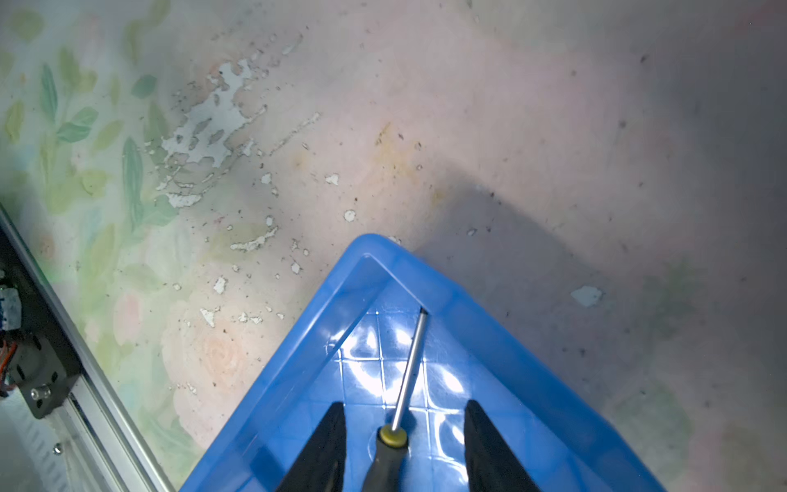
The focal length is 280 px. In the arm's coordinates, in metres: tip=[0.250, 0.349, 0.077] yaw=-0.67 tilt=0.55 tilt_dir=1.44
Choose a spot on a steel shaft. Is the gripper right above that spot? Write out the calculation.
Steel shaft: at (410, 365)
Spot straight below the gripper: (428, 357)
Gap right in the image ≈ -0.009 m
Gap up in the image ≈ -0.003 m
Image right, in the arm's axes = (cos(yaw), sin(yaw)) = (cos(-0.67), sin(-0.67)) = (0.784, -0.621)
Image up, in the arm's axes = (-sin(yaw), cos(yaw)) = (0.621, 0.784)
Move = gap right × image right + gap up × image up = -0.009 × (0.784, -0.621) + (-0.003) × (0.621, 0.784) = (-0.009, 0.003) m
New position = tip + move = (0.250, 0.349) + (-0.009, 0.003) = (0.241, 0.352) m
Length of the move = √((-0.009)² + 0.003²) = 0.009 m
Lined up (within 0.02 m)? 0.009 < 0.02, so yes
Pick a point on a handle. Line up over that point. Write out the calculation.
Handle: at (384, 464)
Spot straight below the gripper: (428, 357)
Gap right in the image ≈ -0.021 m
Gap up in the image ≈ -0.050 m
Image right, in the arm's axes = (cos(yaw), sin(yaw)) = (cos(-0.67), sin(-0.67)) = (0.784, -0.621)
Image up, in the arm's axes = (-sin(yaw), cos(yaw)) = (0.621, 0.784)
Move = gap right × image right + gap up × image up = -0.021 × (0.784, -0.621) + (-0.050) × (0.621, 0.784) = (-0.048, -0.026) m
New position = tip + move = (0.250, 0.349) + (-0.048, -0.026) = (0.202, 0.323) m
Length of the move = √((-0.048)² + (-0.026)²) = 0.055 m
Lined up before moving (within 0.02 m)? 0.055 ≥ 0.02, so no
